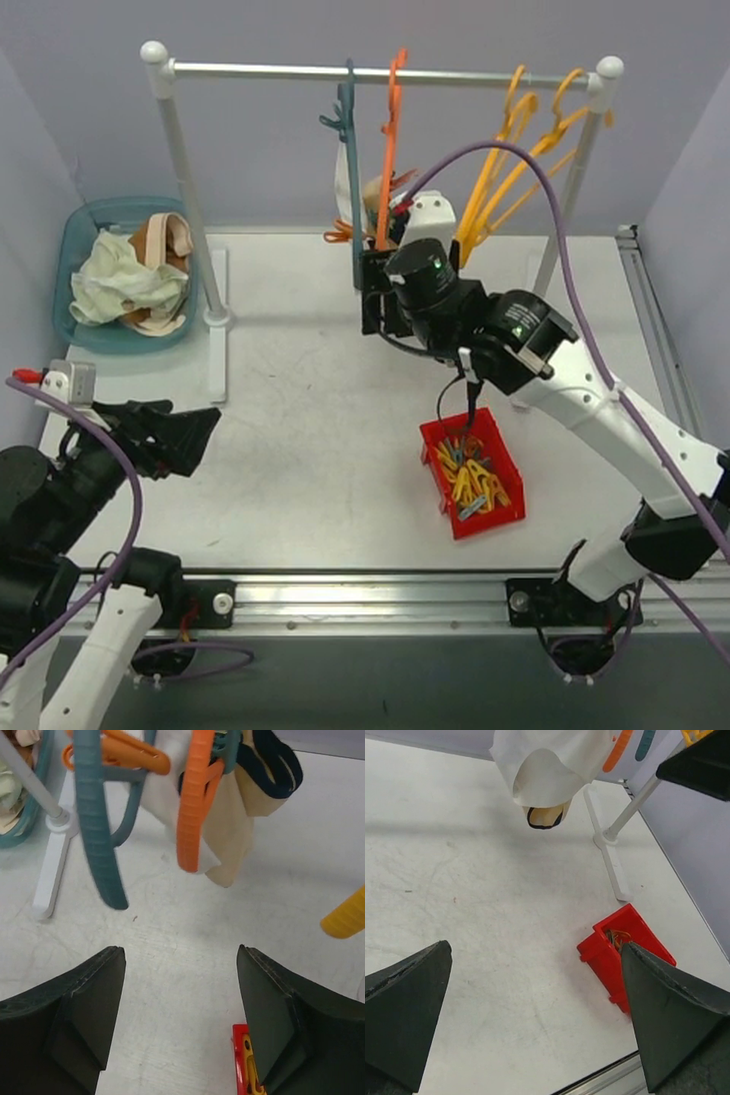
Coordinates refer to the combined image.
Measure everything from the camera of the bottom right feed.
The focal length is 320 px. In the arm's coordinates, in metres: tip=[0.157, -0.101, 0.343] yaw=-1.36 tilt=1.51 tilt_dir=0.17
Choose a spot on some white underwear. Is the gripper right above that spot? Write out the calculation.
White underwear: at (549, 748)
Going straight down, the gripper lands at: (420, 1061)
Gap right in the picture ≈ 0.043 m
Gap up in the picture ≈ 0.338 m
Picture right, in the arm's axes = (cos(yaw), sin(yaw)) = (cos(-1.36), sin(-1.36)) = (0.209, -0.978)
Picture up, in the arm's axes = (-sin(yaw), cos(yaw)) = (0.978, 0.209)
Move = gap right × picture right + gap up × picture up = 0.043 × (0.209, -0.978) + 0.338 × (0.978, 0.209) = (0.340, 0.029) m
Goal = tip + move = (0.157, -0.101) + (0.340, 0.029) = (0.497, -0.072) m
Length of the move = √(0.340² + 0.029²) = 0.341 m
Lined up (within 0.02 m)? 0.341 ≥ 0.02, so no
